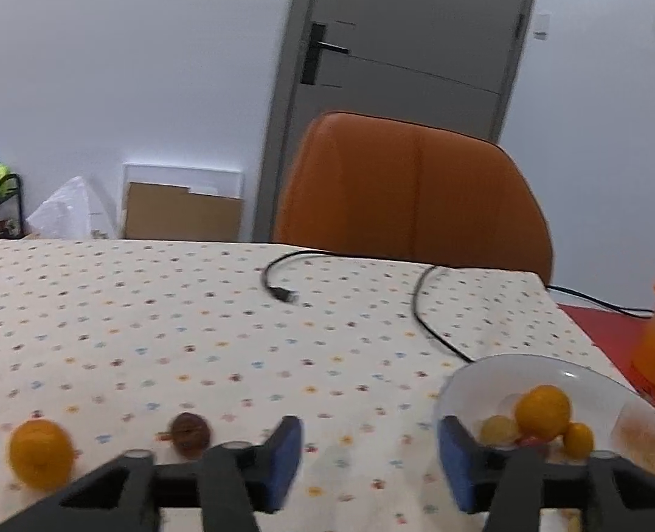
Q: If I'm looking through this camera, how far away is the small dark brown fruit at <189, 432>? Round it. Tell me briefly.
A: The small dark brown fruit at <189, 432> lies at roughly 23 centimetres from the camera.
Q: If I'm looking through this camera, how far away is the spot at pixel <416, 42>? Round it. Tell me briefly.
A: The spot at pixel <416, 42> lies at roughly 151 centimetres from the camera.
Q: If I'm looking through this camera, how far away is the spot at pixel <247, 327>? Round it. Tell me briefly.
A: The spot at pixel <247, 327> lies at roughly 36 centimetres from the camera.
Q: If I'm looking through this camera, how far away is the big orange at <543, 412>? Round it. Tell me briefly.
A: The big orange at <543, 412> lies at roughly 26 centimetres from the camera.
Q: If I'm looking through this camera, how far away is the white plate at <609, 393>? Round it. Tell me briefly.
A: The white plate at <609, 393> lies at roughly 29 centimetres from the camera.
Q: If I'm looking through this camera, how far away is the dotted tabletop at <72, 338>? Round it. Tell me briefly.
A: The dotted tabletop at <72, 338> lies at roughly 31 centimetres from the camera.
